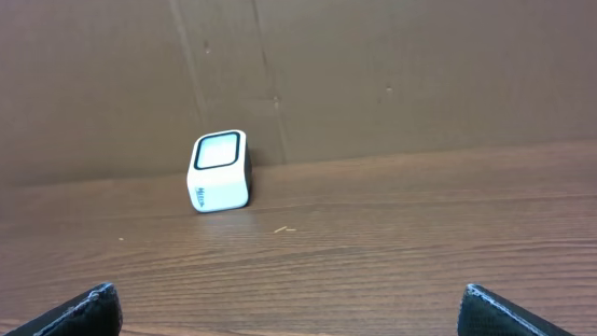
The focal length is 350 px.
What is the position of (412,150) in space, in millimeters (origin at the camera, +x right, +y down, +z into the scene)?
(196, -30, 609)

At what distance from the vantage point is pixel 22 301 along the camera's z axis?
0.412m

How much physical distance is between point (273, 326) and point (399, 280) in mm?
130

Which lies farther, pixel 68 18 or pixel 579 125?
pixel 68 18

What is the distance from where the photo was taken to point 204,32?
59.1 centimetres

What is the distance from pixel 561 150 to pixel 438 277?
0.344 meters

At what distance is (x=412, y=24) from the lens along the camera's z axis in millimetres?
526

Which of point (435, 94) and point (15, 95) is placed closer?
point (435, 94)

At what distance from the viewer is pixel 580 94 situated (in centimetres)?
52.3

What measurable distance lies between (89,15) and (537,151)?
781 mm

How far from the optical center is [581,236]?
35.8cm

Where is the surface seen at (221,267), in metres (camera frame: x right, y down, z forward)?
(-0.091, 0.118, 0.408)

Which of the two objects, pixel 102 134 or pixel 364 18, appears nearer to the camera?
pixel 364 18

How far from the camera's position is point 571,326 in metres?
0.271

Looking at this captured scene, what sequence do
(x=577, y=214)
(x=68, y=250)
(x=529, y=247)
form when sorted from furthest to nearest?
(x=68, y=250)
(x=577, y=214)
(x=529, y=247)

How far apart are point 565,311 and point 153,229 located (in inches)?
19.34

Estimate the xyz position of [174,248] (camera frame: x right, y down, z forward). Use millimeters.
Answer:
(-168, 108, 463)

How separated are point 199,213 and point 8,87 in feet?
1.828

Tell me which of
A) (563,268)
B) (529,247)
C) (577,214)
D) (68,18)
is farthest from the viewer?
(68,18)

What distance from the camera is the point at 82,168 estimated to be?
0.778m

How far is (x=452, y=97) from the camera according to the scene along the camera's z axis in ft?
1.837

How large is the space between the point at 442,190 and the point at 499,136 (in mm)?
176

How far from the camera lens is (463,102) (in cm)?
56.0
